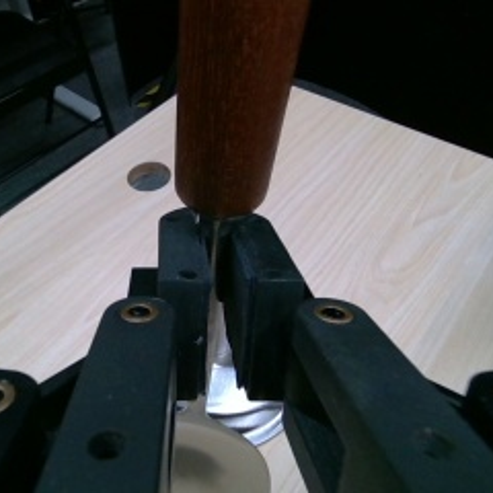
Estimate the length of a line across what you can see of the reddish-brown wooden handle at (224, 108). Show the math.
True size ~ 2.0 cm
Endpoints: (177, 107), (283, 110)
Size in the image = sqrt((283 - 177)**2 + (110 - 107)**2) = 106 px
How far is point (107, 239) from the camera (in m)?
0.450
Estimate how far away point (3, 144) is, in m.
1.643
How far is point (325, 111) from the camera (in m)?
0.555
